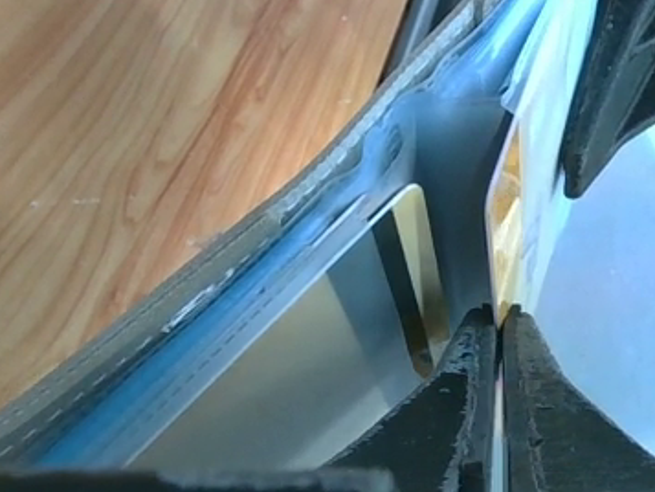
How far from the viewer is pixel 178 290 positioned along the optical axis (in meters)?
0.099

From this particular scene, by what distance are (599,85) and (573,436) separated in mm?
101

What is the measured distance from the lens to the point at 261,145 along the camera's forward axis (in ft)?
1.043

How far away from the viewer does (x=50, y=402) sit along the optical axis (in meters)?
0.094

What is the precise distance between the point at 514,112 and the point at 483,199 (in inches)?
0.60

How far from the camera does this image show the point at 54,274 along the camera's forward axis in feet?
0.796

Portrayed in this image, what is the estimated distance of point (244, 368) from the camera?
0.110 meters

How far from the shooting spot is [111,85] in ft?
0.887

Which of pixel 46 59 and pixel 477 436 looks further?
pixel 46 59

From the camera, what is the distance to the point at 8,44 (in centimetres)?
24.6

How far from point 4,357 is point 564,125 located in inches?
6.11

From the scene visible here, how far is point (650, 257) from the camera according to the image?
2.235ft

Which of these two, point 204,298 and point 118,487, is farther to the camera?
point 204,298

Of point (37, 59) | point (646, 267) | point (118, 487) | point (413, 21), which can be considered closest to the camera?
point (118, 487)

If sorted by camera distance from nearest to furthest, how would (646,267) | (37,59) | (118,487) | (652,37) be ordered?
(118,487) → (652,37) → (37,59) → (646,267)

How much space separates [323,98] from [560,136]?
0.668 ft

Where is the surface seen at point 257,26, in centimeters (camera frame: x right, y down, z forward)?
(-2.6, -8.8, 33.1)

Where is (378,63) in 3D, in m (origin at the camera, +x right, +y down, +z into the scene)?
(0.026, -0.090, 0.395)

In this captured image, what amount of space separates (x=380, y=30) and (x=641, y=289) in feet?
1.214

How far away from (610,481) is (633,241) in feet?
2.061

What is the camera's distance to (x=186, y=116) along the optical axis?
0.959 feet

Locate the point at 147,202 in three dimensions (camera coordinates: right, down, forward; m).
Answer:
(-0.055, -0.014, 0.272)

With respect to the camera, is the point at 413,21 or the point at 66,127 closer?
the point at 66,127
